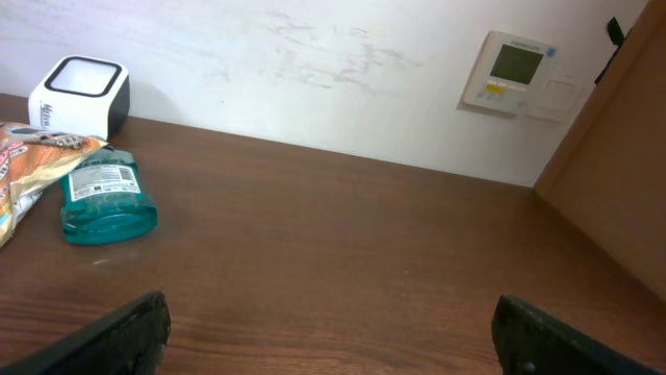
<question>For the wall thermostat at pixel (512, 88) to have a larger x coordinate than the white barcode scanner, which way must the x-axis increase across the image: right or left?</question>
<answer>right</answer>
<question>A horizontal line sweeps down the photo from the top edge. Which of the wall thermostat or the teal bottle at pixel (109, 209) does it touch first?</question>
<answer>the wall thermostat</answer>
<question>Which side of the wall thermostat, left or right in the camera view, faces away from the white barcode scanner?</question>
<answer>right</answer>
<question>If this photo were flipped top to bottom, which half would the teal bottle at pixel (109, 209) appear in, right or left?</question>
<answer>left</answer>
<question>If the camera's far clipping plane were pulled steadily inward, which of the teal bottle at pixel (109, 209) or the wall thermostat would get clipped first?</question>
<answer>the wall thermostat</answer>
